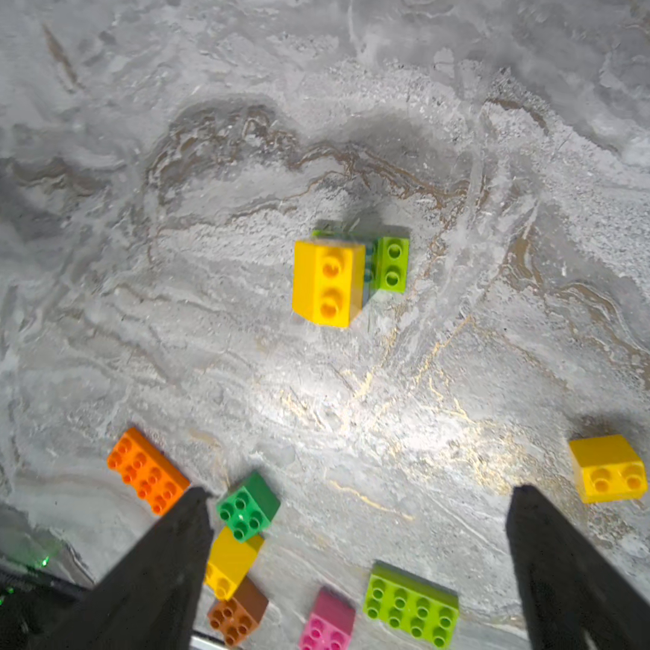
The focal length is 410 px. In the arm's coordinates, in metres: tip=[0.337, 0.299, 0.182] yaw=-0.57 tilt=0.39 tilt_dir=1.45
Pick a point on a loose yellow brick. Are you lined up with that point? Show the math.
Loose yellow brick: at (608, 469)
Spot straight below the gripper: (414, 332)
Gap right in the picture ≈ 0.113 m
Gap up in the picture ≈ -0.061 m
Picture right, in the arm's axes = (cos(yaw), sin(yaw)) = (cos(-0.57), sin(-0.57)) = (0.842, -0.540)
Picture up, in the arm's axes = (-sin(yaw), cos(yaw)) = (0.540, 0.842)
Move = gap right × picture right + gap up × picture up = 0.113 × (0.842, -0.540) + (-0.061) × (0.540, 0.842) = (0.062, -0.112) m
Target = tip + move = (0.337, 0.299) + (0.062, -0.112) = (0.399, 0.187) m
Distance to move = √(0.062² + (-0.112)²) = 0.128 m
Lined up (within 0.02 m)? 0.128 ≥ 0.02, so no
